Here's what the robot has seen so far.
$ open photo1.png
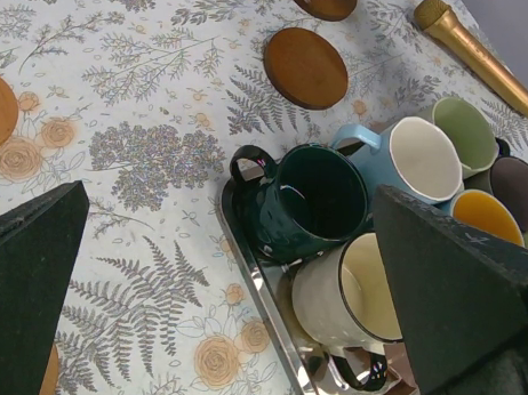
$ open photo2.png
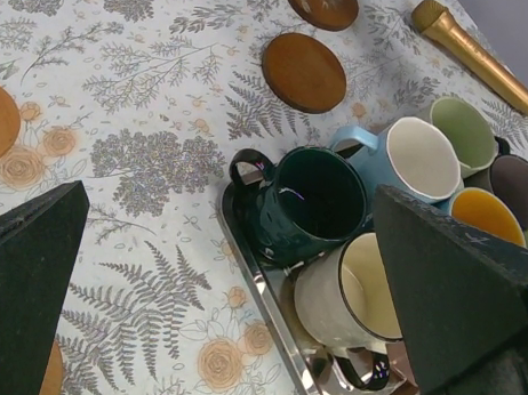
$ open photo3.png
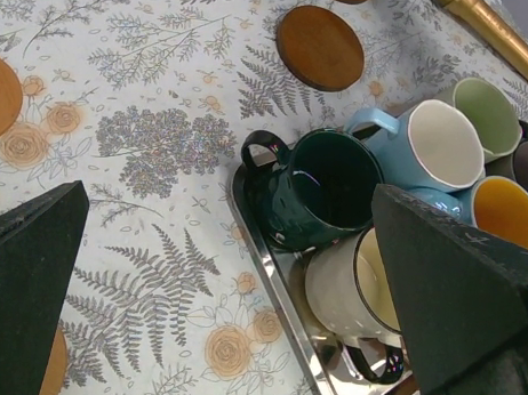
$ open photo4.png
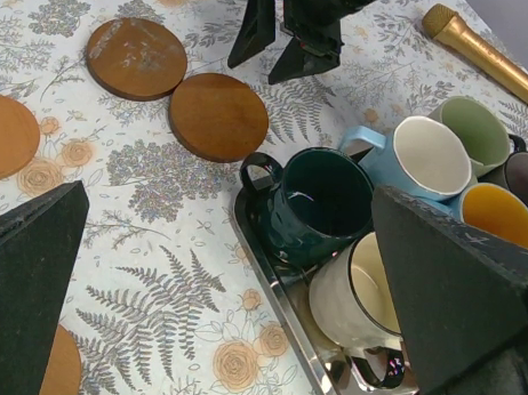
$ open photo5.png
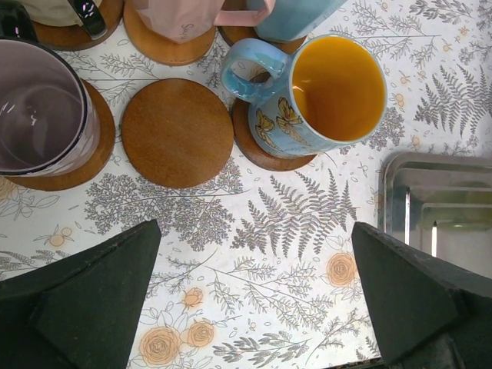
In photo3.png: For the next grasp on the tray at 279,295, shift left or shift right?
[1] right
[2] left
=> 1
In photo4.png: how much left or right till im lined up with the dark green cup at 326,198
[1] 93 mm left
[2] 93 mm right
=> 2
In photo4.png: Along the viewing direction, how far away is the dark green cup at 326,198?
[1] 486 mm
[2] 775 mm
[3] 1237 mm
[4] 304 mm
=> 1
